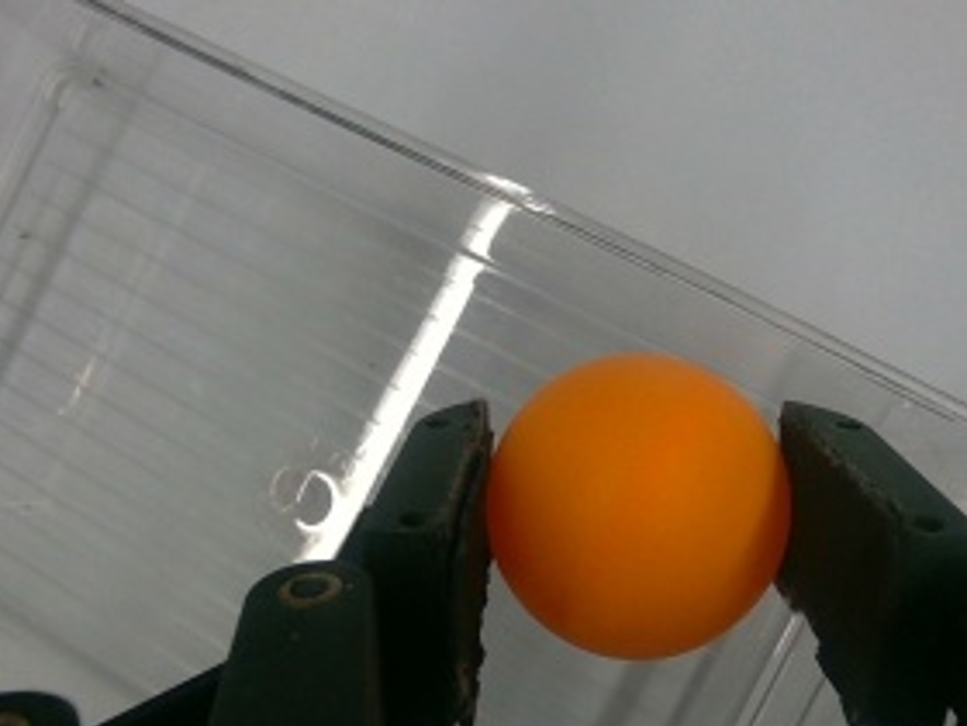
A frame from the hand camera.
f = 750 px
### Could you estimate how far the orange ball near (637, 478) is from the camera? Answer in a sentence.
The z-distance from the camera to the orange ball near (637, 478) is 77 mm.

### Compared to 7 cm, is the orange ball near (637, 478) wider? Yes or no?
no

